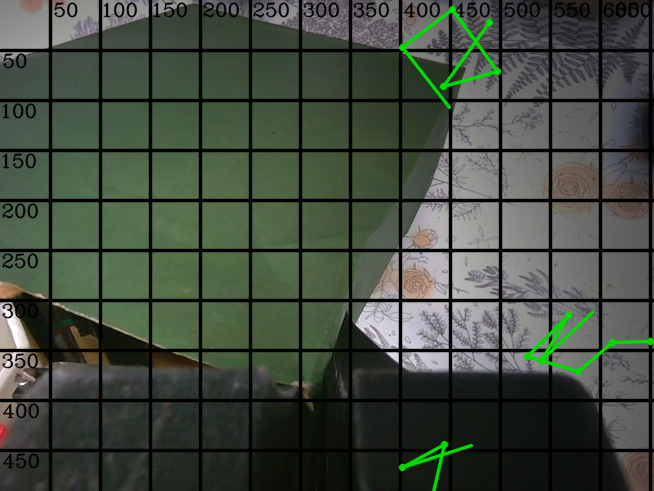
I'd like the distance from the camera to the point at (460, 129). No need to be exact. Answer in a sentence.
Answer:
Seen from the camera, the point at (460, 129) lies at a depth of 33 cm.
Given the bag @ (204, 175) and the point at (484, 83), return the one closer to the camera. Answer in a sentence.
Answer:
Depth-wise, of the bag @ (204, 175) and the point at (484, 83), the nearer is the bag @ (204, 175).
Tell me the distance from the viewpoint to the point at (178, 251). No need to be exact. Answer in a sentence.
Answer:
The distance from the camera to the point at (178, 251) is 11 cm.
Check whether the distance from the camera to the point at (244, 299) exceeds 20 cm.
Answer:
No
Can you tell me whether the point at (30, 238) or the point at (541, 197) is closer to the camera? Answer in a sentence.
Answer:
Comparing how far the point at (30, 238) and the point at (541, 197) are from the camera, the nearer is the point at (30, 238).
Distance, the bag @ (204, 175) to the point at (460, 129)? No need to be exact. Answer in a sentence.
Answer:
Measured in 3D, the distance from the bag @ (204, 175) to the point at (460, 129) is 26 cm.
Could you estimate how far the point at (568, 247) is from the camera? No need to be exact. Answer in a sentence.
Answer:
Relative to the camera, the point at (568, 247) sits at a depth of 31 cm.
